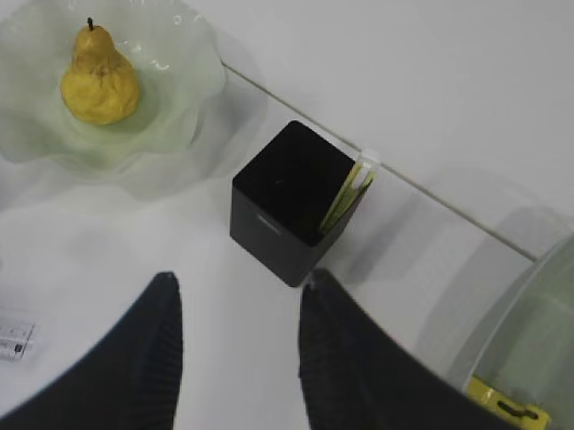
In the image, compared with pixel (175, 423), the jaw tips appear higher.
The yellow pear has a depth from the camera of 46.0 cm.
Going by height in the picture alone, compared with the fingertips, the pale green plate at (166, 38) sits higher.
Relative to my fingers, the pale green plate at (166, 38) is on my left.
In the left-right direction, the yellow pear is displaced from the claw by 11.2 cm to the left.
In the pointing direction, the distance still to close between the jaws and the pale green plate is 44.1 cm.
